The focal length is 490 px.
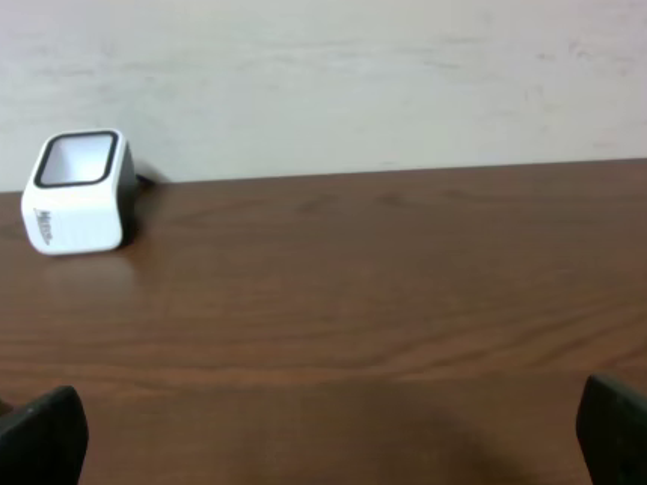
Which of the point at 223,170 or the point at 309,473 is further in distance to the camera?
the point at 223,170

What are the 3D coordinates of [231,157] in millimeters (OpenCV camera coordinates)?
(-113, -104, 602)

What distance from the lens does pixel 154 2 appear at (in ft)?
1.674

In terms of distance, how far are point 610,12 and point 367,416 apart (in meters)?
0.529

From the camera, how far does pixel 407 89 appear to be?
0.572 m

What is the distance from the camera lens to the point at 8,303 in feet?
1.333

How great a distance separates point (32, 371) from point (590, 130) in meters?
0.646

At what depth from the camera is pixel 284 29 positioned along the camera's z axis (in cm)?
53.1

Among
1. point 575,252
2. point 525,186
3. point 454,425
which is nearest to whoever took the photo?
point 454,425

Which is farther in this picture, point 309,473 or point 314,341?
point 314,341

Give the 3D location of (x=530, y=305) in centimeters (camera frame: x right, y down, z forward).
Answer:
(16.2, 4.9, 38.1)

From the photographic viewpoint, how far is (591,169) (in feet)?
1.982

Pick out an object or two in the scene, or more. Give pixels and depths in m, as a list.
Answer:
- scanner (77, 192): 0.444 m

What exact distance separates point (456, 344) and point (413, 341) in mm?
30

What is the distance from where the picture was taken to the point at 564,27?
1.803 ft

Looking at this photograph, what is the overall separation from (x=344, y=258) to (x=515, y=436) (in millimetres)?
214

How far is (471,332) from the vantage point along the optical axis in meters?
0.356

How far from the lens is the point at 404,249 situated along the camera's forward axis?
458 mm
